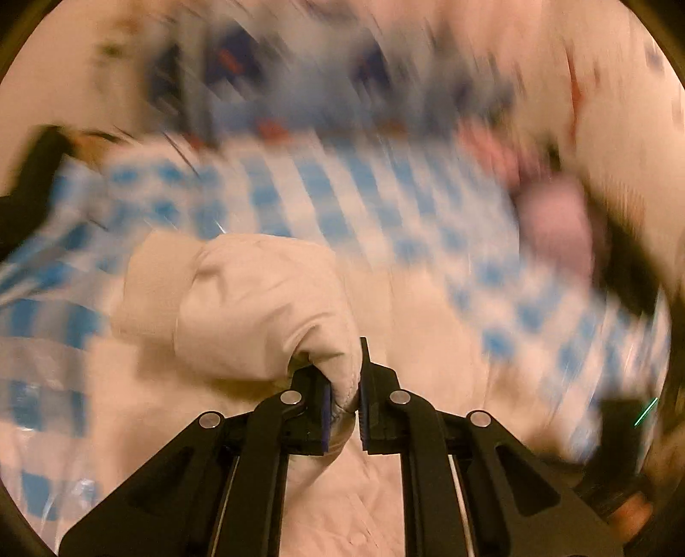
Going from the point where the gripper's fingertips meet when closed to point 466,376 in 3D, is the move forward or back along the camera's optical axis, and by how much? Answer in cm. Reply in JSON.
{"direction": "forward", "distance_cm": 13.9}

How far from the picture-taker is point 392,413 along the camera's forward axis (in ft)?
0.245

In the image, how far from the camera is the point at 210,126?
56.0 cm

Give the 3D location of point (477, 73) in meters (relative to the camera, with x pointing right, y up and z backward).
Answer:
(0.608, 0.907, -0.778)

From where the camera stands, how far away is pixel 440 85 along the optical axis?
28.70 inches

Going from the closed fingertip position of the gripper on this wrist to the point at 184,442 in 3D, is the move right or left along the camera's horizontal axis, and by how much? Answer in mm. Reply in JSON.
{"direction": "left", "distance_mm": 42}

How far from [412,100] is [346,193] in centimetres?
59.6

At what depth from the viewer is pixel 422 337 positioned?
1.037 ft

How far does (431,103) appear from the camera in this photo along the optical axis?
0.798m

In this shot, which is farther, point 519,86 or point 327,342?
point 519,86

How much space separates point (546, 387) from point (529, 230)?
0.427 m

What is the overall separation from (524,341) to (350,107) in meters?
0.803

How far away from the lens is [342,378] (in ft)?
0.289

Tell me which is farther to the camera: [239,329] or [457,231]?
[457,231]

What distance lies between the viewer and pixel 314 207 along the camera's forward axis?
47.1 cm

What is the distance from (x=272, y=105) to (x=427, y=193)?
49.1 centimetres

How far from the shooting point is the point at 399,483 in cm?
18.6

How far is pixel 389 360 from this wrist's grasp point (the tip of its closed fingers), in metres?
0.181

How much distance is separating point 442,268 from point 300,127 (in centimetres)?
59.3

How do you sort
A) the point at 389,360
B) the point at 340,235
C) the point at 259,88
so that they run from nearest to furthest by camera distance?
the point at 389,360 → the point at 340,235 → the point at 259,88

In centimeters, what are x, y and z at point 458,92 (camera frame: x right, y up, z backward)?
(42.8, 67.3, -70.8)

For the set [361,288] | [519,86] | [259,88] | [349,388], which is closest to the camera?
[349,388]

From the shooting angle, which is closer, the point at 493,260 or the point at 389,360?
the point at 389,360

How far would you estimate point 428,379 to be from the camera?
0.272 m

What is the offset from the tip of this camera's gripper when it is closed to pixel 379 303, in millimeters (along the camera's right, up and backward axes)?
(55, 2, -226)

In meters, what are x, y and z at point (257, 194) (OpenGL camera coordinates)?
(-0.155, 0.157, -0.461)

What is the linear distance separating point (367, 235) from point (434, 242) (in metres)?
0.134
